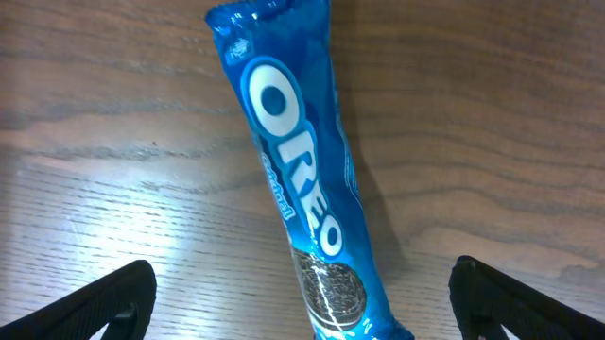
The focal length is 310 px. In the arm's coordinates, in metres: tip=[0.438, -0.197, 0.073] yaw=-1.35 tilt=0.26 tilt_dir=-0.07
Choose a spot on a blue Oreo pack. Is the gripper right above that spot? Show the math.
Blue Oreo pack: pixel (271, 32)
Where the gripper would land: (292, 231)
Error right in the image ≈ -0.008 m
Error up in the image ≈ 0.084 m
Image right, in the arm's axes = (cos(yaw), sin(yaw)) = (cos(-1.35), sin(-1.35)) = (0.219, -0.976)
Image up, in the arm's axes = (-sin(yaw), cos(yaw)) = (0.976, 0.219)
Move = error right × image right + error up × image up = -0.008 × (0.219, -0.976) + 0.084 × (0.976, 0.219) = (0.080, 0.026) m
New position = tip + move = (0.438, -0.197) + (0.080, 0.026) = (0.518, -0.171) m
Length of the move = √(0.080² + 0.026²) = 0.084 m
Lined up (within 0.02 m)? 0.084 ≥ 0.02, so no
